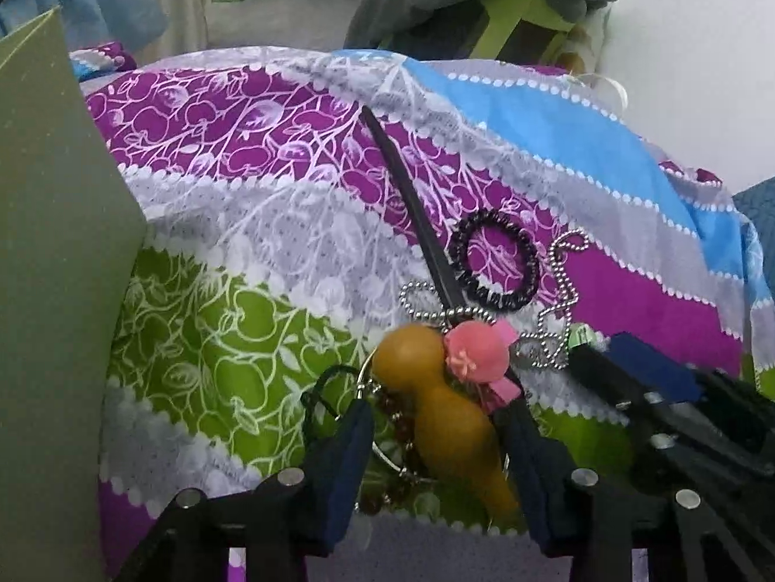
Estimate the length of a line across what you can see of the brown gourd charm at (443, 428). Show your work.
Real size ≈ 2.7 cm
Endpoints: (414, 445), (480, 407)
Apparent size = sqrt((480 - 414)^2 + (445 - 407)^2) = 76 px
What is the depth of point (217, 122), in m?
0.133
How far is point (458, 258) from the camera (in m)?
0.167
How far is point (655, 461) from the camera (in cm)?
9.4
